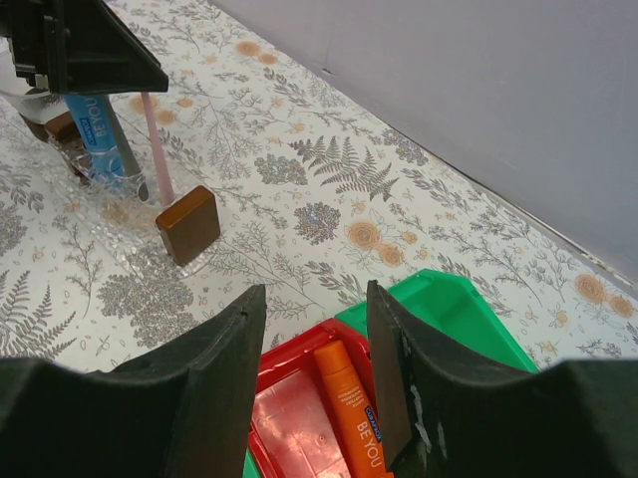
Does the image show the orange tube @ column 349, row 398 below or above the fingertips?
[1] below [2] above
[1]
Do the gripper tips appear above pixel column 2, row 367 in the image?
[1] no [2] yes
[2]
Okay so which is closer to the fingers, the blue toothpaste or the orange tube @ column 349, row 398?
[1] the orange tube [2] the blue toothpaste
[1]
